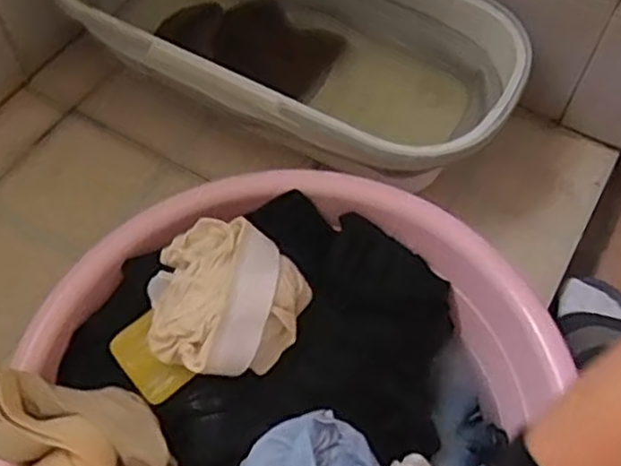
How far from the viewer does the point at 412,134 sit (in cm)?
83.5

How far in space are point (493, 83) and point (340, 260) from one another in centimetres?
32.1

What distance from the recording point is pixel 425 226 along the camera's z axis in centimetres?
58.1

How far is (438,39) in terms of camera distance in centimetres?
80.2

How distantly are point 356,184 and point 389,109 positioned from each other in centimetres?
27.7

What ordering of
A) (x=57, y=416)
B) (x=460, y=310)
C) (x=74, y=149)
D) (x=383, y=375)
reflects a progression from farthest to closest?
(x=74, y=149), (x=460, y=310), (x=383, y=375), (x=57, y=416)

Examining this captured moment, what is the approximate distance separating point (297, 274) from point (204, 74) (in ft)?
0.902

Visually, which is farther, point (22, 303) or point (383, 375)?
point (22, 303)

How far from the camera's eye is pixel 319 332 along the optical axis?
0.529 metres

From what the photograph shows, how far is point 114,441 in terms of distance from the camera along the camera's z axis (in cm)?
45.6

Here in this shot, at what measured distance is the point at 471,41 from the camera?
0.776 m

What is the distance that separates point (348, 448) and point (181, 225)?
22.2 cm

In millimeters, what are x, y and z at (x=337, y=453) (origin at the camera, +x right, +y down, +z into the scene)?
(19, 152, 481)

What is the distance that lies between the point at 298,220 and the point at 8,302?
34.0 centimetres

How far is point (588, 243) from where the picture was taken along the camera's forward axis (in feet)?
2.724

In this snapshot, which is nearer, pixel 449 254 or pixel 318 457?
pixel 318 457

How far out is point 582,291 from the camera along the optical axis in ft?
2.483

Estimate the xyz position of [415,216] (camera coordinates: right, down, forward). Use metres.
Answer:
(0.088, -0.014, 0.581)

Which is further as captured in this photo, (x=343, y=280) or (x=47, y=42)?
(x=47, y=42)

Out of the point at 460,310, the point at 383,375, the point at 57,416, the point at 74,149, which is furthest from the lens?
the point at 74,149

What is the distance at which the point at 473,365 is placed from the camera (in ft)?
1.964

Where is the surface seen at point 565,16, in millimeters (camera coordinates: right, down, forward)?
(273, -231, 730)

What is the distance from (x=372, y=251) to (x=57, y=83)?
48.7 cm
